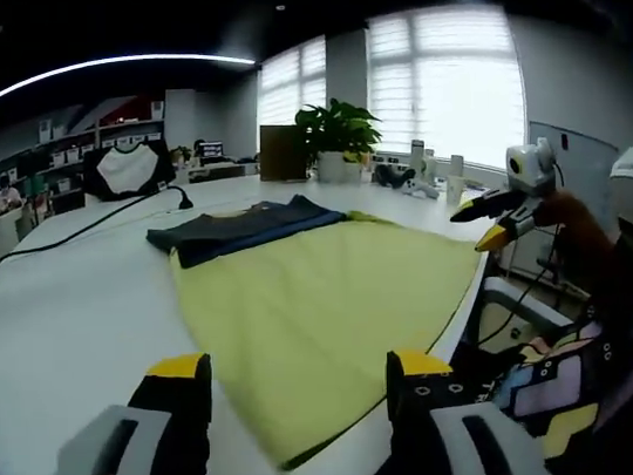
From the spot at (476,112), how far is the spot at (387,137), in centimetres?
Measured point to point, the spot at (476,112) and the spot at (387,137) are 105.7 cm apart.
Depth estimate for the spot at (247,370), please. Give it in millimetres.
The depth of the spot at (247,370) is 128 mm.
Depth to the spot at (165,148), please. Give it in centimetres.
The distance between the lens and the spot at (165,148) is 100.4 cm.
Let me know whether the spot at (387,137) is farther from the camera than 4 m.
No.
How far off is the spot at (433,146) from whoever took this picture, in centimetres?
The distance between the lens and the spot at (433,146) is 216.6 cm.
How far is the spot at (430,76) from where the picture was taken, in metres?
Measured from the camera, the spot at (430,76) is 1.927 m away.
